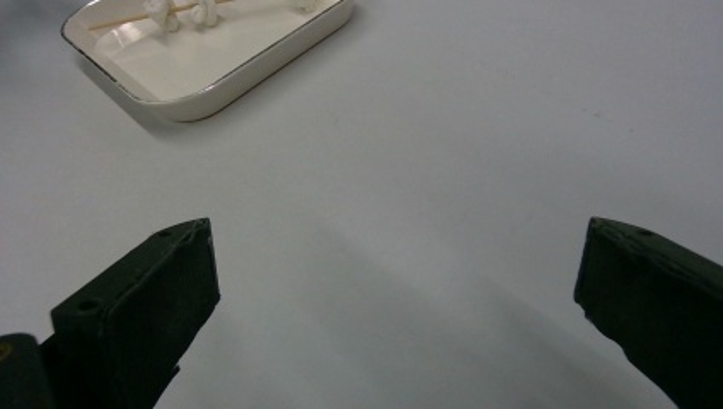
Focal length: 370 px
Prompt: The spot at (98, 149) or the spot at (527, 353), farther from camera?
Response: The spot at (98, 149).

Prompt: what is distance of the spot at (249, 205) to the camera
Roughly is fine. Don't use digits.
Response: Sixteen centimetres.

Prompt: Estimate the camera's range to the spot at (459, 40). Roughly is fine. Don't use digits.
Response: Twenty-one centimetres.

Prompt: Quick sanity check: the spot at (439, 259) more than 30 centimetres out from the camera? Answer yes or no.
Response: No.

